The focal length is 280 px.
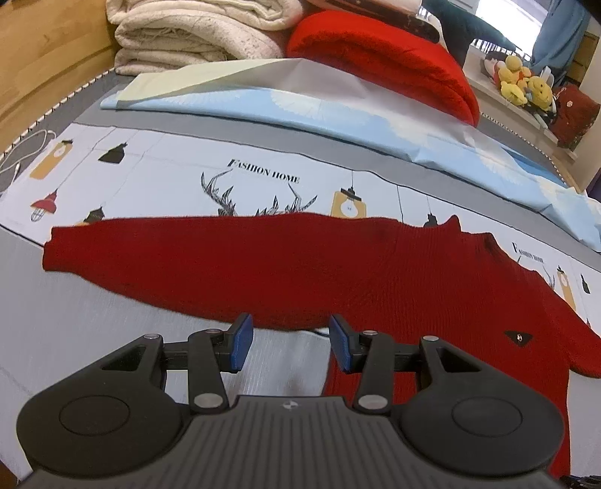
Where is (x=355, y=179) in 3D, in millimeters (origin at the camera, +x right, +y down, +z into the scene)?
(112, -128, 472)

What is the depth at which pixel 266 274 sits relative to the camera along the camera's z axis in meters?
0.331

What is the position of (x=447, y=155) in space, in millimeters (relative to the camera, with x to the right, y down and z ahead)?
(379, -234, 576)

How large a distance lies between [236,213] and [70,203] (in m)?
0.285

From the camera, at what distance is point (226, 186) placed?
41.3 cm

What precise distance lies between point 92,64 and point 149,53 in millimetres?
215

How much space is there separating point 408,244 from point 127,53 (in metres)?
0.901

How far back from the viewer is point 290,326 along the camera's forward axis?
300 mm

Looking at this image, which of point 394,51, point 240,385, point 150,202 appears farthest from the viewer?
point 394,51

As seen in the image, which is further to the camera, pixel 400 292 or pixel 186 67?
pixel 186 67

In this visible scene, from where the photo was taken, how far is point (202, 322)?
0.289m

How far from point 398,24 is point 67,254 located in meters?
0.867

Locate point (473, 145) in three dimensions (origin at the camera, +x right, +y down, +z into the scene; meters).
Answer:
(0.518, -0.305, 0.635)

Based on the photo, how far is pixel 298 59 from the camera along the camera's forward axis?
51.7cm

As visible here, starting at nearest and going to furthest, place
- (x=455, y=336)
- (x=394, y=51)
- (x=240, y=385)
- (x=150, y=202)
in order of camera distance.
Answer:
(x=240, y=385)
(x=455, y=336)
(x=150, y=202)
(x=394, y=51)

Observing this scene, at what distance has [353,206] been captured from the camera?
43.2cm

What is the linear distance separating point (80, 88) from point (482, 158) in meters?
1.208

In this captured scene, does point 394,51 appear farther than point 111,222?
Yes

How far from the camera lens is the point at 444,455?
3.9 centimetres

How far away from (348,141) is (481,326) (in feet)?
1.413

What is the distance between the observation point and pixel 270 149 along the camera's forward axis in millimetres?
484

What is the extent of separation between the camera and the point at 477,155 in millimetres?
620

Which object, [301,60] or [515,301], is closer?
[515,301]
